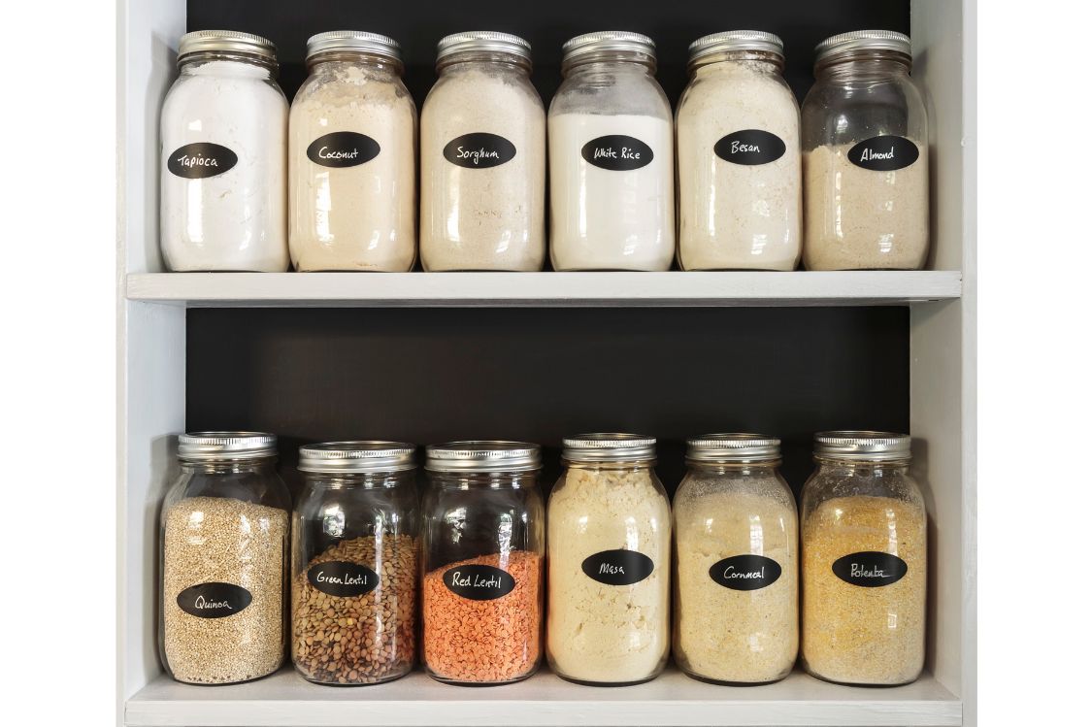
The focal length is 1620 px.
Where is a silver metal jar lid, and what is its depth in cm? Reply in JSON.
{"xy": [356, 457], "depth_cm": 142.4}
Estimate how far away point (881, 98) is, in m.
1.454
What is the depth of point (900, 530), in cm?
141.2
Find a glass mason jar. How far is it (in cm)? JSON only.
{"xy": [223, 560], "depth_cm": 139.9}
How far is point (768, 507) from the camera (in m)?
1.416
